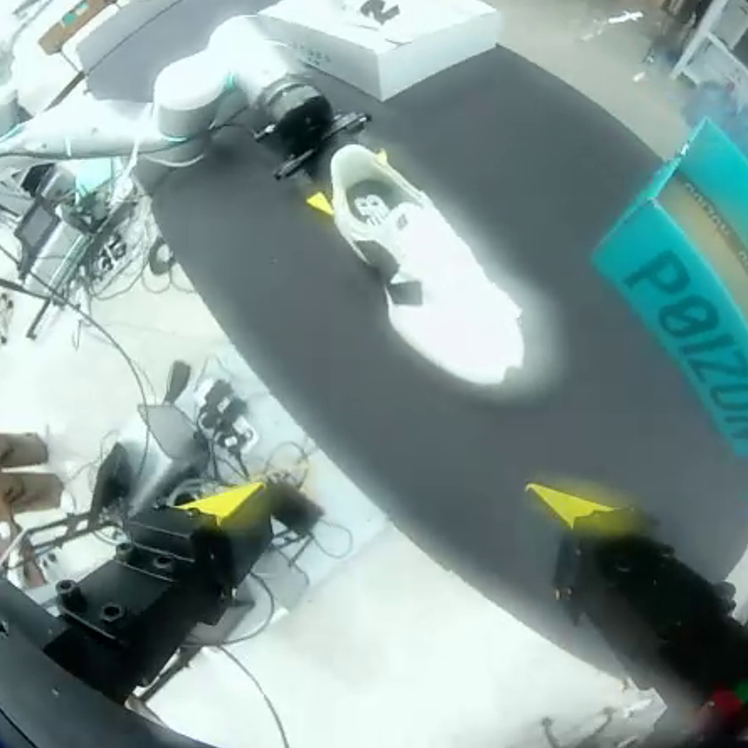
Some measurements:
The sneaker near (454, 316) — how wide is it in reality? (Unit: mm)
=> 92 millimetres.
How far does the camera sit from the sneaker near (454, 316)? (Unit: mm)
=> 337 millimetres.
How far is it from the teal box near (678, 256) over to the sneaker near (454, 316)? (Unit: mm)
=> 249 millimetres.
